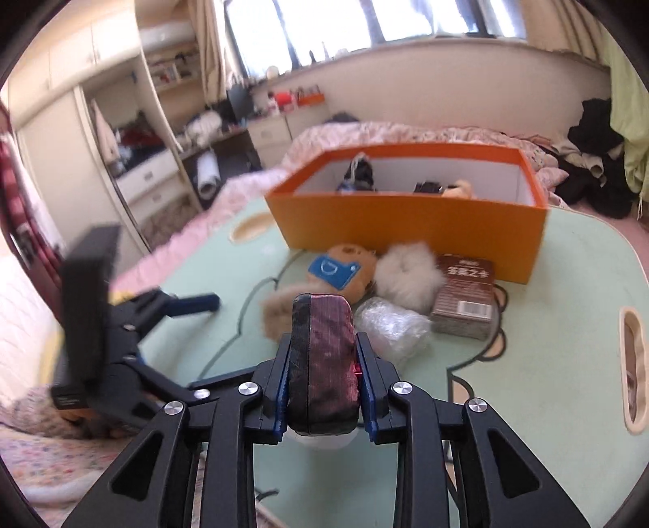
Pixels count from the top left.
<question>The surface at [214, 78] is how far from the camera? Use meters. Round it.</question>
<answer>1.42 m</answer>
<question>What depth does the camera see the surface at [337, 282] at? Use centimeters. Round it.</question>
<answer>17 cm</answer>
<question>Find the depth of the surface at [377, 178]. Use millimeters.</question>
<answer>285 mm</answer>
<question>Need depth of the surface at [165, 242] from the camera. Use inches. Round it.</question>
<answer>67 in</answer>
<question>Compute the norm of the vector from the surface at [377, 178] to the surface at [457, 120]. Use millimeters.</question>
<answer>1224 mm</answer>
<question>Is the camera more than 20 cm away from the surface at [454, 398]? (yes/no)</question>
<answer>no</answer>
